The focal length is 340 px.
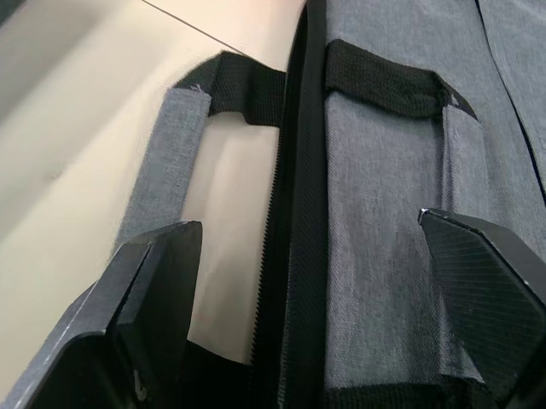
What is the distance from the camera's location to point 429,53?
0.561ft

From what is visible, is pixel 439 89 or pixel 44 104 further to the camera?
pixel 439 89

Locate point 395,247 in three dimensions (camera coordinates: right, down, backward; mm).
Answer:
(42, 15, -114)

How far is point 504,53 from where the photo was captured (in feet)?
0.607

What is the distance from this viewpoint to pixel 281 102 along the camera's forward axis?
0.151 metres

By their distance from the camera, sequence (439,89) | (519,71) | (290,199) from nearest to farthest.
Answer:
1. (290,199)
2. (439,89)
3. (519,71)

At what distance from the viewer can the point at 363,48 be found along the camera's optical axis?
15.7cm

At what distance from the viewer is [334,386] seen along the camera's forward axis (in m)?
0.090

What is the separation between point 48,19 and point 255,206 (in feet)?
0.385

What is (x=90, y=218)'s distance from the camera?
0.365ft

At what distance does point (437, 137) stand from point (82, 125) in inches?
5.54

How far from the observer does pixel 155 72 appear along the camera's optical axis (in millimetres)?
145

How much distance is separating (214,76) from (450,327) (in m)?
0.126

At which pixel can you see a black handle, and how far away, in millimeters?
(388,81), 142 millimeters

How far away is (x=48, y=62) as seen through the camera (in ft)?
0.427

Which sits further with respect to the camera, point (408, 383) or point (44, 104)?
point (44, 104)

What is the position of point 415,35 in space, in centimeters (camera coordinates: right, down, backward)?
(7.5, -8.9, -17.5)

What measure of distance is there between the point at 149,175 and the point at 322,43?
0.095 metres
